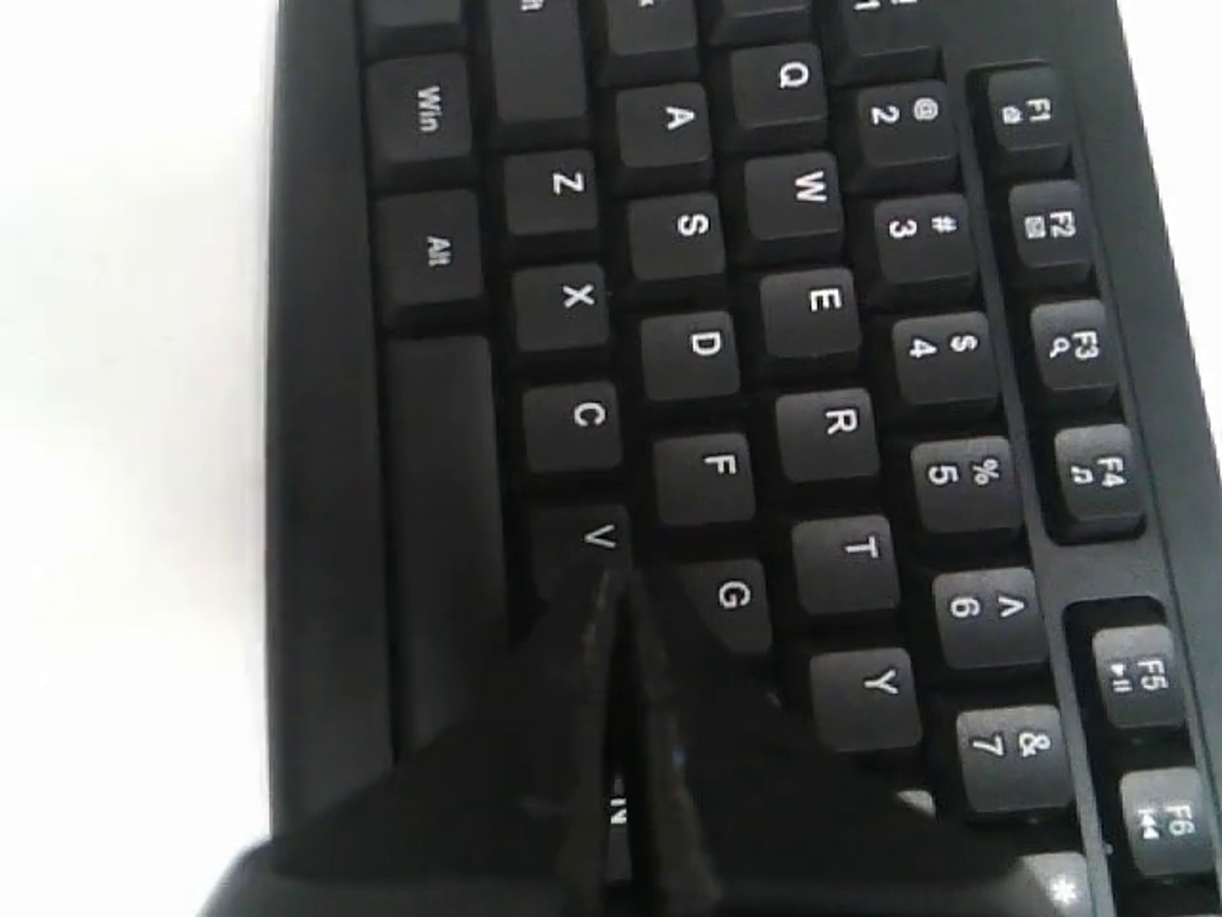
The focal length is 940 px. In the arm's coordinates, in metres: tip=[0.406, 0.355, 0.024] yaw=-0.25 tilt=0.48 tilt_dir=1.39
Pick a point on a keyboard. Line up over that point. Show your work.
Keyboard: at (764, 289)
Going straight down, the gripper lands at: (622, 667)
Gap right in the picture ≈ 0.021 m
Gap up in the picture ≈ 0.057 m
Picture right, in the arm's axes = (cos(yaw), sin(yaw)) = (cos(-0.25), sin(-0.25)) = (0.969, -0.247)
Picture up, in the arm's axes = (-sin(yaw), cos(yaw)) = (0.247, 0.969)
Move = gap right × picture right + gap up × picture up = 0.021 × (0.969, -0.247) + 0.057 × (0.247, 0.969) = (0.034, 0.050) m
New position = tip + move = (0.406, 0.355) + (0.034, 0.050) = (0.440, 0.405) m
Length of the move = √(0.034² + 0.050²) = 0.060 m
Lined up before moving (within 0.02 m)? 0.060 ≥ 0.02, so no
